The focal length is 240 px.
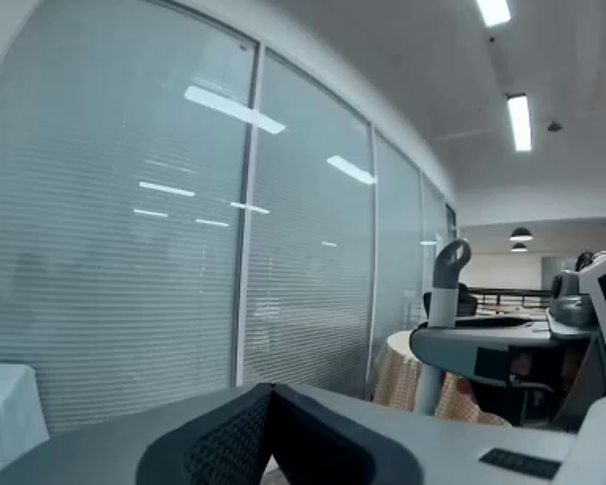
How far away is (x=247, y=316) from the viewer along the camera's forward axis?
981 millimetres

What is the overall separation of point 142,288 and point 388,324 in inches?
72.76

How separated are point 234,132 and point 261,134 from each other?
15.3 cm

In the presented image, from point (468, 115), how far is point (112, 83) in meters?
4.112

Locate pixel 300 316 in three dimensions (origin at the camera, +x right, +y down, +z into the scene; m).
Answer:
(-0.007, 0.388, 1.212)

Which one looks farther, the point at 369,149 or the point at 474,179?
the point at 474,179

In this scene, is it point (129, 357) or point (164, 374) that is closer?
point (129, 357)

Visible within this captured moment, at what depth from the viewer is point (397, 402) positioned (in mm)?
993

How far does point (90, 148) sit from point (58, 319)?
58.7cm

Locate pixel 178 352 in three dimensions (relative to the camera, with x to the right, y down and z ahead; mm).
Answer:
(-464, 412, 752)

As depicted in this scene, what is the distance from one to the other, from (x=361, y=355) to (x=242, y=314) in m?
1.095

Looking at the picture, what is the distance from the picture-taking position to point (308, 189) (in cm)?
134.9

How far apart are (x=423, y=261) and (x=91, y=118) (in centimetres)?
297.4

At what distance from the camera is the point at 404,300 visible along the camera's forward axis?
2156mm

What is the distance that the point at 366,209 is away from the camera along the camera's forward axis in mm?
1789

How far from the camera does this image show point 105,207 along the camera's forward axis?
63.5cm

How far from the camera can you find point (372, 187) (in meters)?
1.901

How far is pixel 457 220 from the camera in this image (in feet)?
12.239

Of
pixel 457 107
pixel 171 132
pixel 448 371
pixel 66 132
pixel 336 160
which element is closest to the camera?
pixel 448 371

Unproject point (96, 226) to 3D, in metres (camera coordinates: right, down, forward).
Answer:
(-0.668, -0.069, 0.607)

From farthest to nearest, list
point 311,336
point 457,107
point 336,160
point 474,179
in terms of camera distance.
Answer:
point 474,179 → point 457,107 → point 336,160 → point 311,336

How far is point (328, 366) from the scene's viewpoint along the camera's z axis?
1.350m

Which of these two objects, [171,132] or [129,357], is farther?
[171,132]
